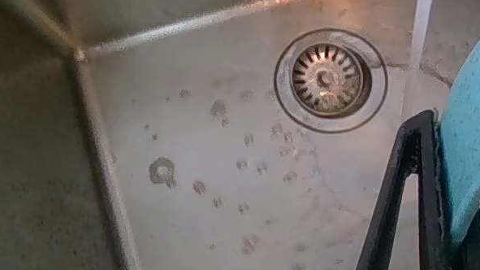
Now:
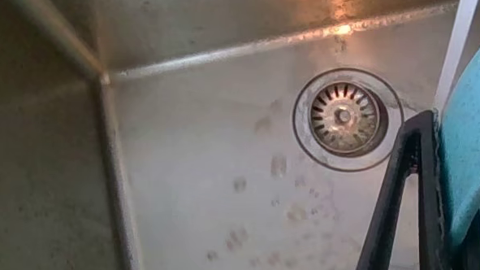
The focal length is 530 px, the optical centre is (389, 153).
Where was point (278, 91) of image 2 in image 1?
[258, 56]
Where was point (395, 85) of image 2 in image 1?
[377, 44]
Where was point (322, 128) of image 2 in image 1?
[305, 92]
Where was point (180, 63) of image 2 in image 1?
[156, 34]
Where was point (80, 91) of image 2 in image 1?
[53, 67]
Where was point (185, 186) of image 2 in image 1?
[170, 158]
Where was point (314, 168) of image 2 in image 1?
[300, 132]
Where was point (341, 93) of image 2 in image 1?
[322, 54]
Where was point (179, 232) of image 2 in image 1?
[166, 204]
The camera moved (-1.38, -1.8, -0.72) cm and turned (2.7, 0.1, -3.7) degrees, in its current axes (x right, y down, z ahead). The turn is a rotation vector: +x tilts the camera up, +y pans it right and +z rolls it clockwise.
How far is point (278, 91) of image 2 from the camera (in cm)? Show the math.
Match in image 1: (258, 56)
Lens distortion: small
With the camera's turn undone = (258, 56) rotated by (-2.7, -0.1, 3.7) degrees = (264, 73)
Shift in y = 73 − 91 = -18 px
Pixels from centre = 73 − 153 = -80 px
Depth = (focal length × move down − pixels from centre × move ahead) / shift = (530 × (-1.8) − (-80) × (-0.72)) / (-18) = (-954 − 57.6) / (-18) = -1011.6 / (-18) = 56.2 cm
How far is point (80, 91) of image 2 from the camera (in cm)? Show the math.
Match in image 1: (53, 67)
Lens distortion: small
With the camera's turn undone = (53, 67) rotated by (-2.7, -0.1, 3.7) degrees = (60, 71)
Shift in x = 60 − 80 = -20 px
Pixels from centre = 60 − 389 = -329 px
Depth = (focal length × move right − pixels from centre × move ahead) / shift = (530 × (-1.38) − (-329) × (-0.72)) / (-20) = (-731.4 − 236.88) / (-20) = -968.28 / (-20) = 48.4 cm
